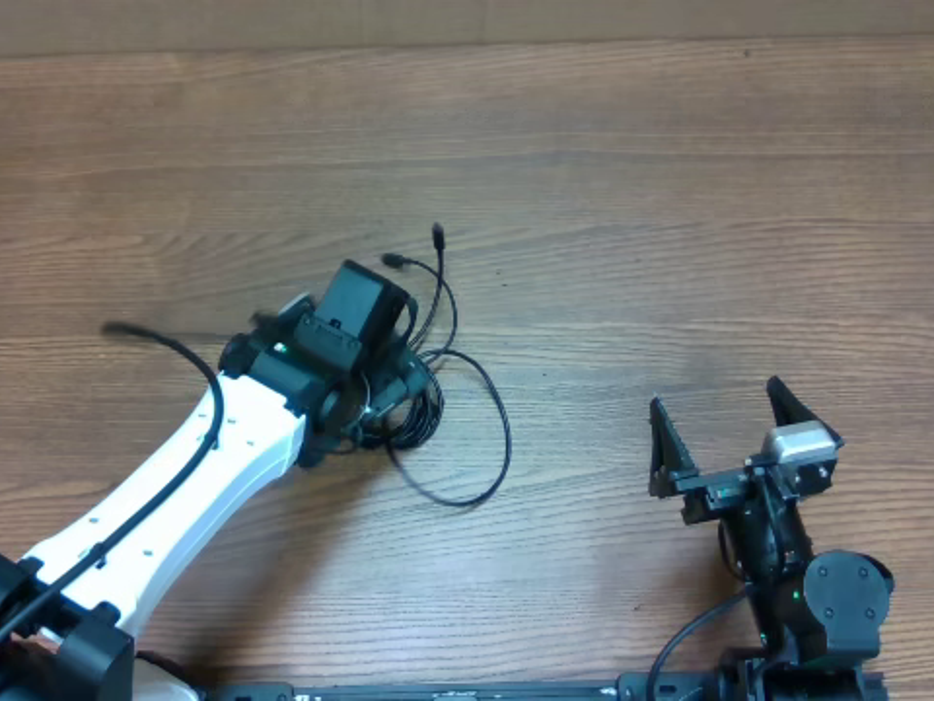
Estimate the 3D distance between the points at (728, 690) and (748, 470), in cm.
17.4
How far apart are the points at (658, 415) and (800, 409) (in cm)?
11.0
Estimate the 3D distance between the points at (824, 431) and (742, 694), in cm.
21.0
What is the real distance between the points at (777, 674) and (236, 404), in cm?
44.1
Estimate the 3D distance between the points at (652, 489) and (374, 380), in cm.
24.7
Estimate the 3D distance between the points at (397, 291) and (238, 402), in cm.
16.6
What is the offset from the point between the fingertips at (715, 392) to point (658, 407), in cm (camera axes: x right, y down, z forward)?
-5.1, 1.2, -1.2
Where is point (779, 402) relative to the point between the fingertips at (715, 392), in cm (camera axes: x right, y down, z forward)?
5.3, 0.8, -0.2
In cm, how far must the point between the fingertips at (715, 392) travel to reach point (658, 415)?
5.6
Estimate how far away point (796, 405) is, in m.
0.716
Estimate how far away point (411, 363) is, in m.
0.763
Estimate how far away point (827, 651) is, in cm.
57.6
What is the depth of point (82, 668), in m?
0.401
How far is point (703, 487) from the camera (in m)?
0.681
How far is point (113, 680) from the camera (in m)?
0.410
